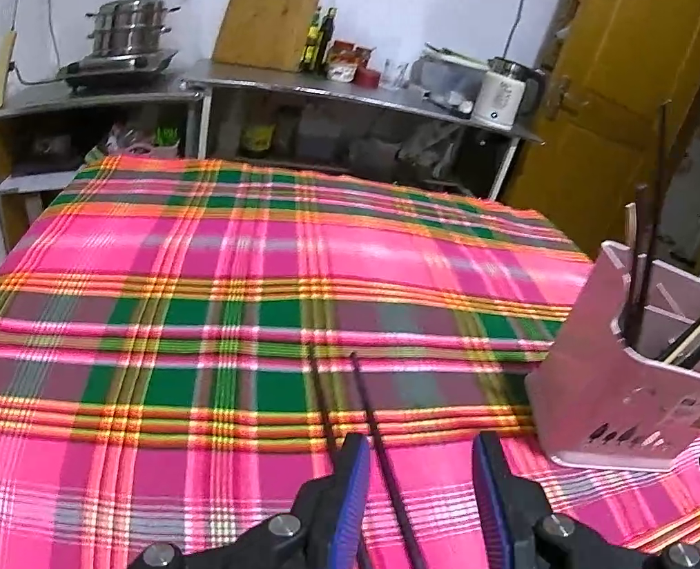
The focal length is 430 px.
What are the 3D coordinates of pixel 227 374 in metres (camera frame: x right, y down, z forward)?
(-0.085, 0.059, 0.280)

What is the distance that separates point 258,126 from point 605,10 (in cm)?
133.3

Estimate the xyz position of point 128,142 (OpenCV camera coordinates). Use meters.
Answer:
(-0.657, -0.424, 1.079)

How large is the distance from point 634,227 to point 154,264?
1.237 ft

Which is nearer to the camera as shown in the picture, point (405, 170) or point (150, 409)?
point (150, 409)

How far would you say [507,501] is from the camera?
76 millimetres

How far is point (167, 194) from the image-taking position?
1.587ft

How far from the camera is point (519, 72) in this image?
1186mm

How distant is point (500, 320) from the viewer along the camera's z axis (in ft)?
1.28

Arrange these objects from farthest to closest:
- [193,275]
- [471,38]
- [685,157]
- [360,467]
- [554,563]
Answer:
[685,157] > [471,38] > [193,275] > [360,467] > [554,563]

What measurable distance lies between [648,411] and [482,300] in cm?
21.0

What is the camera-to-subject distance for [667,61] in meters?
1.25

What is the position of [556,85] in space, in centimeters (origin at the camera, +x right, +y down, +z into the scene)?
(71.1, -74.9, 129.6)

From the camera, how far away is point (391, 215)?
537mm

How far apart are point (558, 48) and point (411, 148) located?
2.366 ft

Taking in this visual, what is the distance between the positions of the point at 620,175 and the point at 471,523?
189.3cm

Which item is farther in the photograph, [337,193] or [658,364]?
[337,193]

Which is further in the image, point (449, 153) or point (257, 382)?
point (449, 153)

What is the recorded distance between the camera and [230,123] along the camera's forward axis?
4.529ft

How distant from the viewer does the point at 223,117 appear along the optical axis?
1.35m

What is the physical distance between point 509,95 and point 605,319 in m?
1.21

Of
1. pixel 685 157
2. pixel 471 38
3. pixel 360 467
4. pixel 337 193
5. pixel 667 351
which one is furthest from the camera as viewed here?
pixel 685 157

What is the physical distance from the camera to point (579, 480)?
25.1 centimetres
